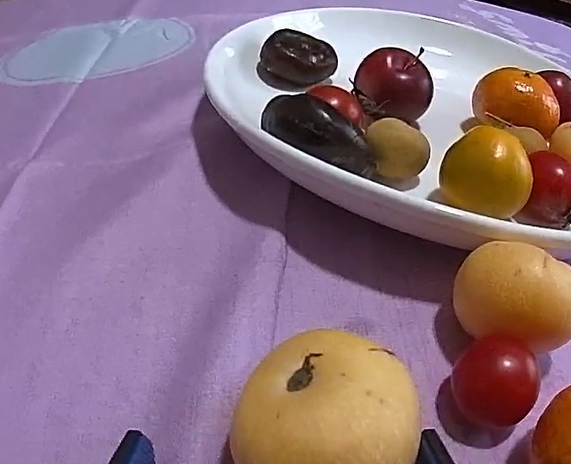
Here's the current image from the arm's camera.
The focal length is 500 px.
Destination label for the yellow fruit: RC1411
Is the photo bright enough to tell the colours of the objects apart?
Yes, it's bright enough
Which has more distance from the camera: pixel (452, 436) or pixel (483, 229)?
Pixel (483, 229)
Farther one, pixel (560, 160) or pixel (473, 438)?
Pixel (560, 160)
Calculate the distance from pixel (452, 436) to the white plate @ (451, 227). Answer in cm.
Around 6.6 cm
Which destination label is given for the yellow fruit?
RC1411
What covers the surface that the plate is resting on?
A purple cloth
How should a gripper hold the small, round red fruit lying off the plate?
Grip it gently around its sides so that it isn't squashed.
How far off is the white plate @ (451, 227) from whoever took this picture? Answer in cm.
Around 15.6 cm
